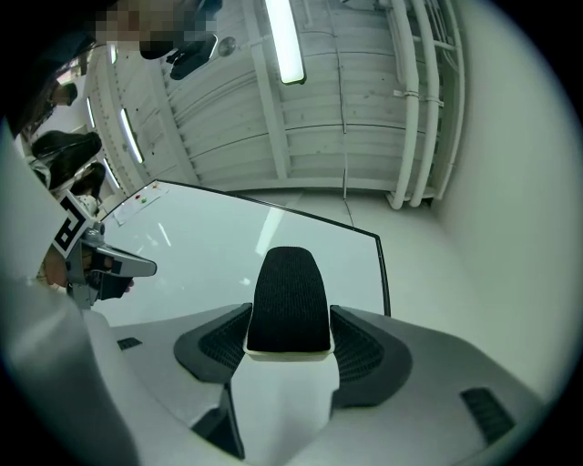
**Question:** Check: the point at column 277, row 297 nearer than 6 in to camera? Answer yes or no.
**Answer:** Yes.

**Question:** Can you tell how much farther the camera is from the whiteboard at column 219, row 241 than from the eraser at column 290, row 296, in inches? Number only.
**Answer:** 10.5

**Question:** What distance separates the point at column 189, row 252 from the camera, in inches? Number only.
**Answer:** 12.9

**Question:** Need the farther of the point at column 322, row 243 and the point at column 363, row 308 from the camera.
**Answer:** point at column 322, row 243

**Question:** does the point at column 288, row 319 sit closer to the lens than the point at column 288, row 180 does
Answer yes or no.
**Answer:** Yes.

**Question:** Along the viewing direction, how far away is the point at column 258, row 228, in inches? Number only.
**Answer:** 16.5

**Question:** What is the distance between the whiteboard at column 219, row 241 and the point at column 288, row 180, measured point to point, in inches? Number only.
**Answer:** 49.6

